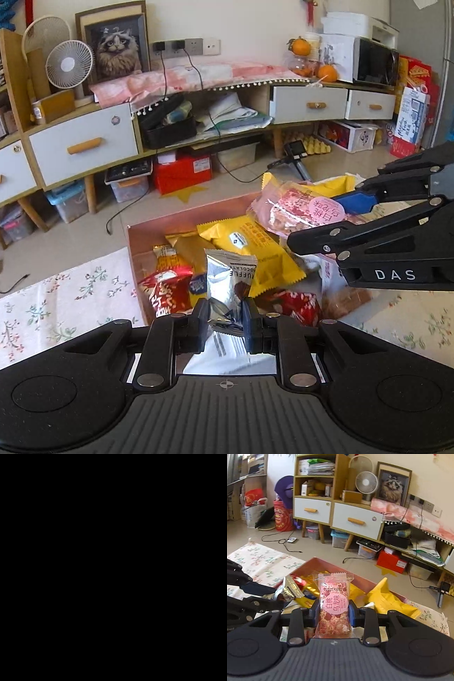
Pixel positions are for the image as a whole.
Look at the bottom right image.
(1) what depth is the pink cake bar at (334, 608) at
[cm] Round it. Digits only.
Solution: 12
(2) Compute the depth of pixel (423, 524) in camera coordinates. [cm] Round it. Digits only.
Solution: 71
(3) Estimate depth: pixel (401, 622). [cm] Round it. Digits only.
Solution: 8
